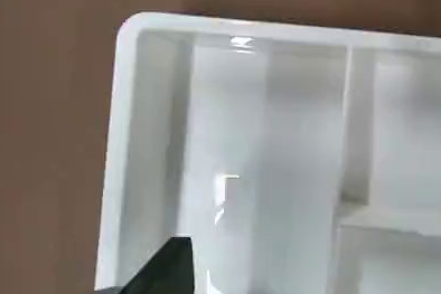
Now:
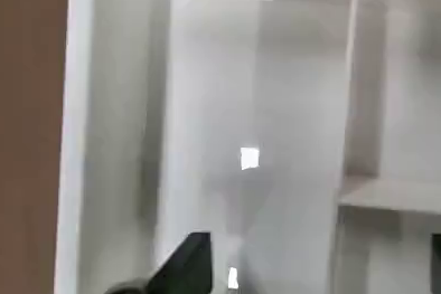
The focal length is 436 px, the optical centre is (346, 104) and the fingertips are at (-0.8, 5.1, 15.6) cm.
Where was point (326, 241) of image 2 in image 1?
[324, 259]
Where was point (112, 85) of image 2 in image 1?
[145, 126]
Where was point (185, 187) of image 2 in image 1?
[200, 211]
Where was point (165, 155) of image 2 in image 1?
[183, 184]
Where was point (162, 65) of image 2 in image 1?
[184, 107]
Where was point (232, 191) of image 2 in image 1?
[239, 215]
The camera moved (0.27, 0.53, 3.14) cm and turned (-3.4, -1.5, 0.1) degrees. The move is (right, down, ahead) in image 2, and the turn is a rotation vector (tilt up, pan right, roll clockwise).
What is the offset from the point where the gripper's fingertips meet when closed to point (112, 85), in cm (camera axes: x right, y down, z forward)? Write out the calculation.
Same point in image 1: (145, 126)
Lens distortion: small
Without the rotation = (145, 126) rotated by (3.4, 1.5, -0.1) degrees = (159, 100)
Parallax in x = 159 - 112 = 47 px
Pixels from centre = 159 - 346 = -187 px
Depth = (focal length * move right - pixels from centre * move ahead) / parallax = (436 * 0.27 - (-187) * 3.14) / 47 = (117.72 - (-587.18)) / 47 = 704.9 / 47 = 15.0 cm
Right of the camera = (x - centre x) * depth / focal length = (112 - 346) * 15.0 / 436 = -8.1 cm
Down from the camera = (y - centre y) * depth / focal length = (85 - 104) * 15.0 / 436 = -0.7 cm
Offset = (right, down, depth) - fingertips = (-8.1, -0.7, 15.0) - (-0.8, 5.1, 15.6) = (-7.3, -5.8, -0.6) cm
Between the fingers? no
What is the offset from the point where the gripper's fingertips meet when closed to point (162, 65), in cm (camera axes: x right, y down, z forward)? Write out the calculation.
Same point in image 1: (184, 107)
Lens distortion: small
Without the rotation = (184, 107) rotated by (3.4, 1.5, -0.1) degrees = (197, 81)
Parallax in x = 197 - 162 = 35 px
Pixels from centre = 197 - 346 = -149 px
Depth = (focal length * move right - pixels from centre * move ahead) / parallax = (436 * 0.27 - (-149) * 3.14) / 35 = (117.72 - (-467.86)) / 35 = 585.58 / 35 = 16.7 cm
Right of the camera = (x - centre x) * depth / focal length = (162 - 346) * 16.7 / 436 = -7.0 cm
Down from the camera = (y - centre y) * depth / focal length = (65 - 104) * 16.7 / 436 = -1.5 cm
Offset = (right, down, depth) - fingertips = (-7.0, -1.5, 16.7) - (-0.8, 5.1, 15.6) = (-6.2, -6.6, 1.1) cm
Between the fingers? no
